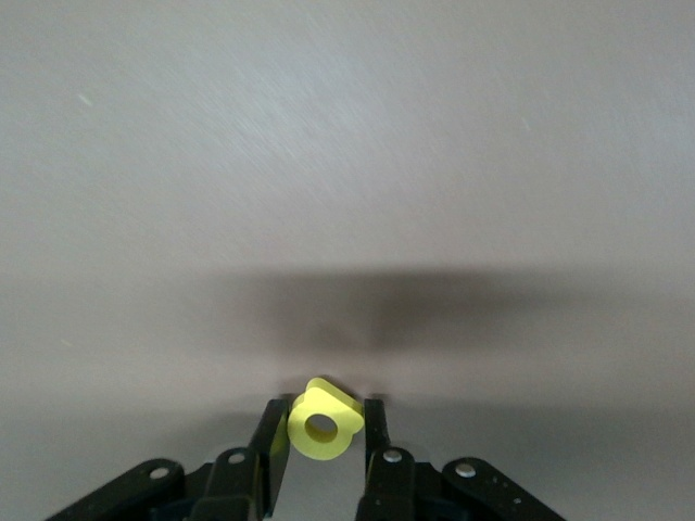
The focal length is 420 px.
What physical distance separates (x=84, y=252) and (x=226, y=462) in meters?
0.100

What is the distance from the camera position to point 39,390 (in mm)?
167

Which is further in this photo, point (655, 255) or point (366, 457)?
point (655, 255)

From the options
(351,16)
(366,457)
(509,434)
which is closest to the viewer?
(366,457)

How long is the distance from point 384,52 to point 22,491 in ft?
0.740

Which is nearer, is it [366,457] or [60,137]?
[366,457]

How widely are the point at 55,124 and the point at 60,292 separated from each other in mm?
63

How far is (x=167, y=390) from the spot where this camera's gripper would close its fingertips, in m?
0.064

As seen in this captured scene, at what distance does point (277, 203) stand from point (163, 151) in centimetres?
4.6

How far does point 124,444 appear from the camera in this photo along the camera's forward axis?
170 mm

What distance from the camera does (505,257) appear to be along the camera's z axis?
157 mm

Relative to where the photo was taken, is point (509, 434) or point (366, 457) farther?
point (509, 434)

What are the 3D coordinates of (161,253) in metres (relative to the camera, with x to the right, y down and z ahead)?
(-0.072, -0.004, 0.159)

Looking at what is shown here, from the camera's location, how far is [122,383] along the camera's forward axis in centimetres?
16.6

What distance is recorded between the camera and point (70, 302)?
6.37 inches

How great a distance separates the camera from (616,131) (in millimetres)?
150

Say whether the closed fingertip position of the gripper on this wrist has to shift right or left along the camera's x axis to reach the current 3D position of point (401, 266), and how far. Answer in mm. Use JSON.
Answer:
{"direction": "right", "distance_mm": 29}

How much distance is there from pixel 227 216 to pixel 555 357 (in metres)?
0.136

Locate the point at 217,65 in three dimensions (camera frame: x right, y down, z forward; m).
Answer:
(-0.048, -0.071, 0.149)

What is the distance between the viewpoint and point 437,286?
15.9 centimetres

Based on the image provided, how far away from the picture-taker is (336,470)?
17.0cm

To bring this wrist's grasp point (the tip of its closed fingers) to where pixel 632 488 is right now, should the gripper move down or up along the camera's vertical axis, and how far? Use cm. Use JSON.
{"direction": "down", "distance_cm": 2.8}

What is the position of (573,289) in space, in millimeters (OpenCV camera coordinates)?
(84, 9, 158)

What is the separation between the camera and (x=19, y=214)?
0.516ft

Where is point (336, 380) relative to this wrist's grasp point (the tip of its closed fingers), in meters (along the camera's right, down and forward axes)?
(0.005, -0.017, 0.000)

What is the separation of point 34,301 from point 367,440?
13.8 centimetres

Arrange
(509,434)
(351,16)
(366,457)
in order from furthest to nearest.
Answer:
(509,434) → (351,16) → (366,457)
